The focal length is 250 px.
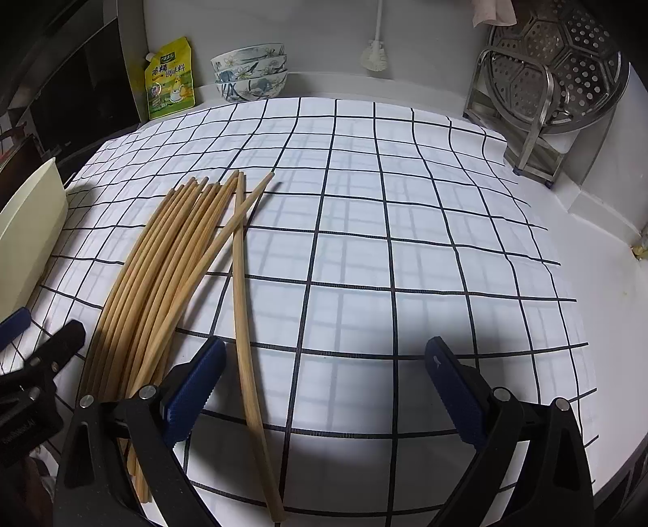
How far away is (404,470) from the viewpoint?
0.262ft

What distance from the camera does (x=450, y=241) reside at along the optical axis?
0.507 feet

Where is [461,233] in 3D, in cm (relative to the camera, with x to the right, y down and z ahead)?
(9.8, -3.1, 15.9)

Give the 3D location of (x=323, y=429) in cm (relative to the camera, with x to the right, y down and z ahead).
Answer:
(-0.1, 6.6, 9.3)

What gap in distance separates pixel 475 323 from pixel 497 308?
22 millimetres

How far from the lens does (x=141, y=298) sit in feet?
0.395

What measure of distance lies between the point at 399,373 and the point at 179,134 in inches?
14.71

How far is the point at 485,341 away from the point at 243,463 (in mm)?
137

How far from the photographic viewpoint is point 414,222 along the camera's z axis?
164mm

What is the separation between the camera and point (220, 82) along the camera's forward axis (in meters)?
0.260

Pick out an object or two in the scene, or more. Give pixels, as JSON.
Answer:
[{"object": "steel steamer rack", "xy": [555, 77]}]

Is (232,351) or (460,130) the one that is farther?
(460,130)

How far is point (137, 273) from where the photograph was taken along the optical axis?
131 millimetres

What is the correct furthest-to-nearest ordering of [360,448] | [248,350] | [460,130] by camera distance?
[460,130], [248,350], [360,448]

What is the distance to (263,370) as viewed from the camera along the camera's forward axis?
0.354 feet

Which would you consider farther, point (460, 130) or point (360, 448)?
point (460, 130)

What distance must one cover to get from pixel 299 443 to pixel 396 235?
5.24 inches

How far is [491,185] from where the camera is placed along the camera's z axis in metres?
0.201
